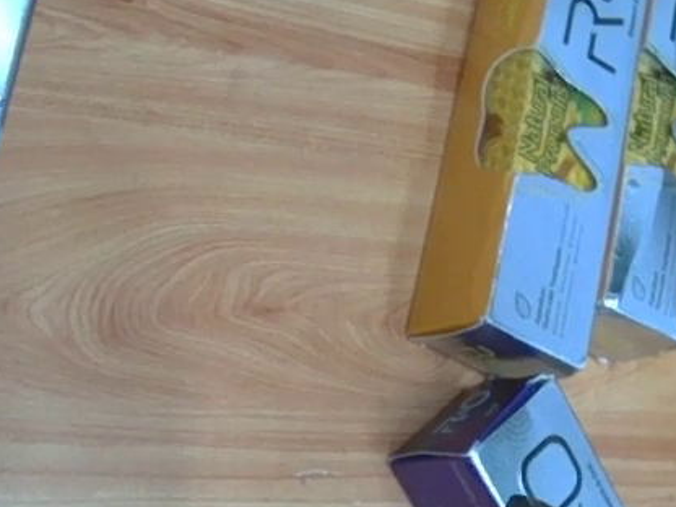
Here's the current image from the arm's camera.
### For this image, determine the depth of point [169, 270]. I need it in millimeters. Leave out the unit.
327

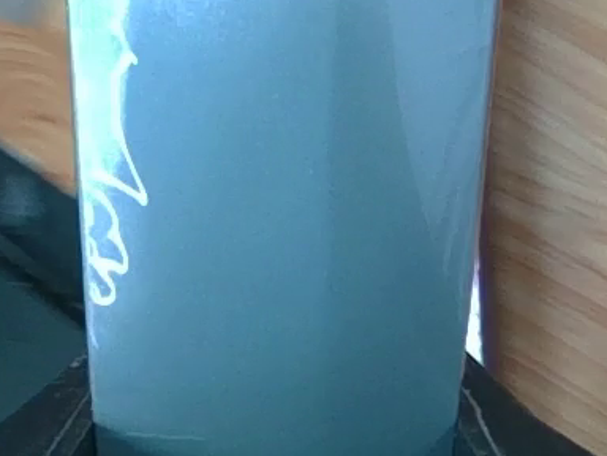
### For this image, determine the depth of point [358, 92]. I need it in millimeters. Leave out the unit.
98

